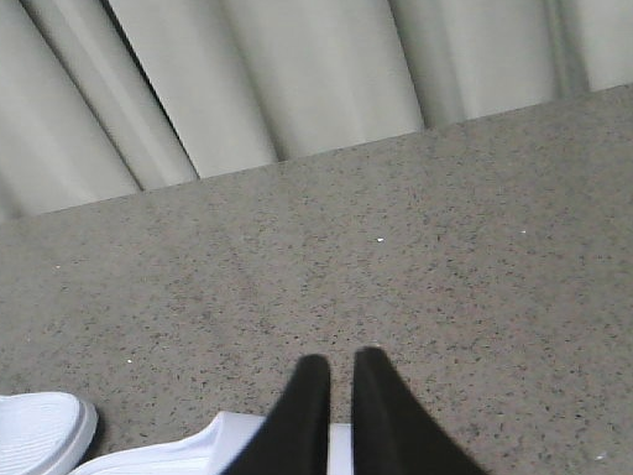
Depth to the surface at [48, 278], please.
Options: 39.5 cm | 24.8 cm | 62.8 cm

62.8 cm

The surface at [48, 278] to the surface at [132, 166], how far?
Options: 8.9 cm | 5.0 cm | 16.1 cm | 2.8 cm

16.1 cm

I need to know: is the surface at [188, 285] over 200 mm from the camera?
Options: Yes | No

Yes

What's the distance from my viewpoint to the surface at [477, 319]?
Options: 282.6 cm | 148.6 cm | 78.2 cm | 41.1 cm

41.1 cm

